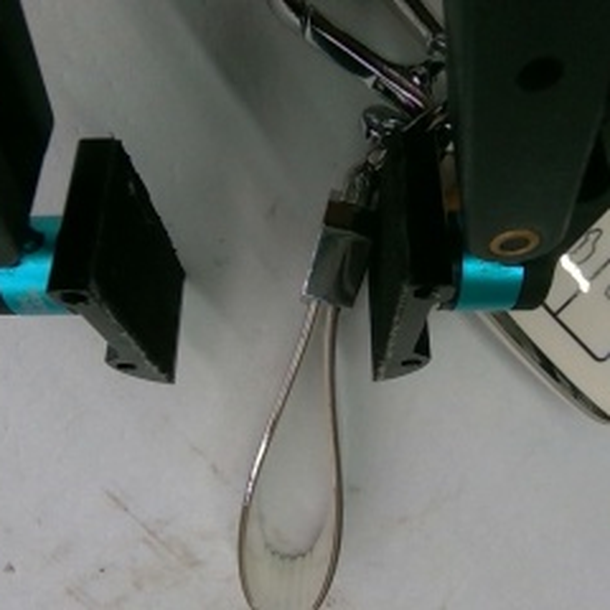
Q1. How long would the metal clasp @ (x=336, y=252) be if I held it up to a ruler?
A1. About 1.7 centimetres

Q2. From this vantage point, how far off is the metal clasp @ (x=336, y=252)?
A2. About 9.2 centimetres

